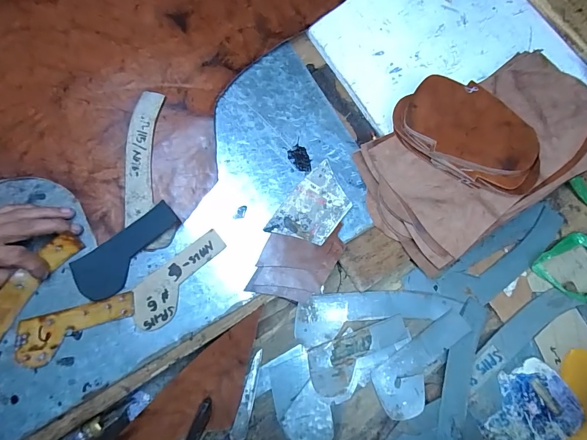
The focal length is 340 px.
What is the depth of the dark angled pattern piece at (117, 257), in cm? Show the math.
Edge pixels: (77, 288), (178, 217)
Actual size ≈ 14.6 cm
Size in the image = √((178 − 77)² + (288 − 217)²) = 123 px
Depth = focal length × actual size / size in the image = 340 × 14.6 / 123 = 40.4 cm
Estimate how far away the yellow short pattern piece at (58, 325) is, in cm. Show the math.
Edge pixels: (15, 346), (133, 314)
Actual size ≈ 13.4 cm
Size in the image = √((133 − 15)² + (346 − 314)²) = 122 px
Depth = focal length × actual size / size in the image = 340 × 13.4 / 122 = 37.3 cm
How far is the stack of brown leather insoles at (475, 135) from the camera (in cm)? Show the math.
Edge pixels: (400, 99), (536, 183)
Actual size ≈ 19.0 cm
Size in the image = √((536 − 400)² + (183 − 99)²) = 160 px
Depth = focal length × actual size / size in the image = 340 × 19.0 / 160 = 40.4 cm
